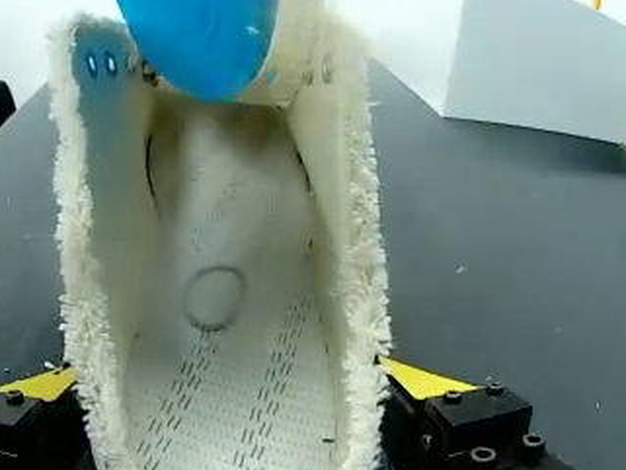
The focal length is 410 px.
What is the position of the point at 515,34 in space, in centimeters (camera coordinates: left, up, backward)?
(-18.9, 17.3, -30.4)

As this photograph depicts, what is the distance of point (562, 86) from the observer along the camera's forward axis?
346mm

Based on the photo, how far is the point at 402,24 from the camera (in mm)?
395

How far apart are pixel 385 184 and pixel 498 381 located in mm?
135

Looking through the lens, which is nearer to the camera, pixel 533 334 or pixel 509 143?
pixel 533 334

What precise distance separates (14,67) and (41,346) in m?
1.62

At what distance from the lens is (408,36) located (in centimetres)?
38.4

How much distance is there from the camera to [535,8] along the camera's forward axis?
289 mm

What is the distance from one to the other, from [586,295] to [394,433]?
15.8cm

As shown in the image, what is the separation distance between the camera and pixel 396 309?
6.51 inches

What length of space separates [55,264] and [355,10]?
20.63 inches

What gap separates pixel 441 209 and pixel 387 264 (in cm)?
6.4

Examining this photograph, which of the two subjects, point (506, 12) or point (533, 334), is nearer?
point (533, 334)

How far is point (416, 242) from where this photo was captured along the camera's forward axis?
0.20 meters

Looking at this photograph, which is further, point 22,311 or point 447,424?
point 22,311

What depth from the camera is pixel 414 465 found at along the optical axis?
0.265 feet

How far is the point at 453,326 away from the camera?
16.1 cm

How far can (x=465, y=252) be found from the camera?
0.654ft

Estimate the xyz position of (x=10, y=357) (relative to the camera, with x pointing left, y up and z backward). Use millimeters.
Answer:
(106, -46, -114)

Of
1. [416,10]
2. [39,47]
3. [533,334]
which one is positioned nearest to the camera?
[533,334]

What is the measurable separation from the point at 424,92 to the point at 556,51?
148mm

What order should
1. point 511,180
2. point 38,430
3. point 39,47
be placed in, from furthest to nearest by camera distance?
1. point 39,47
2. point 511,180
3. point 38,430

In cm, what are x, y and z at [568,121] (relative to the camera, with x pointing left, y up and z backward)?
(-28.3, 11.7, -37.4)
